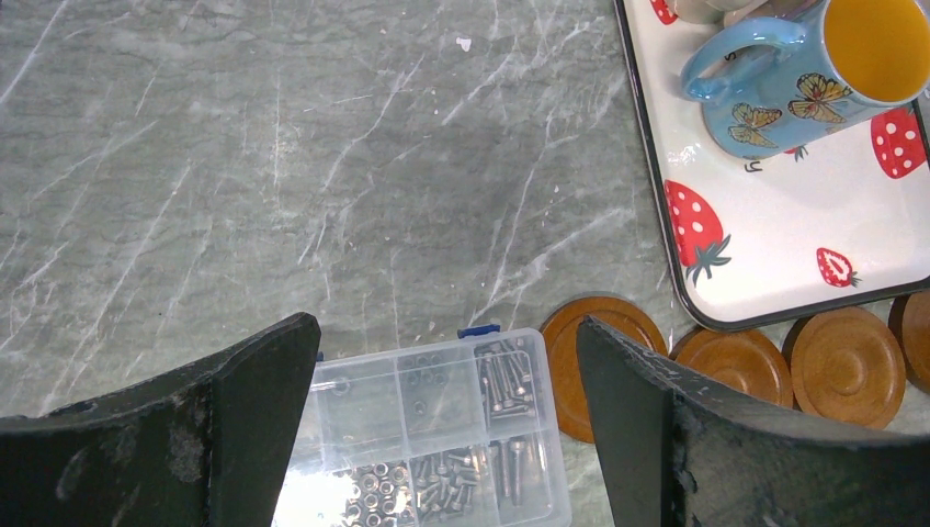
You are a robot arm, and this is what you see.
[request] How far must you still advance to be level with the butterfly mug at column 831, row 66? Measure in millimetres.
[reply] Roughly 193mm ahead of the tips.
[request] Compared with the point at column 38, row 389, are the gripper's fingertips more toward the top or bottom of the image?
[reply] The gripper's fingertips are closer to the top edge than the point at column 38, row 389.
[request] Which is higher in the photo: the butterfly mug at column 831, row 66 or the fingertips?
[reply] The butterfly mug at column 831, row 66 is higher in the photo.
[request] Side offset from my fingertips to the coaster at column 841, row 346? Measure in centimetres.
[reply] 32.0cm to the right, more or less.
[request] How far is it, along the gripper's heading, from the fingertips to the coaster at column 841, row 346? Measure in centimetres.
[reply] Roughly 11.7cm.
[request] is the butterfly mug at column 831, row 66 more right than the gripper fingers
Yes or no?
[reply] yes
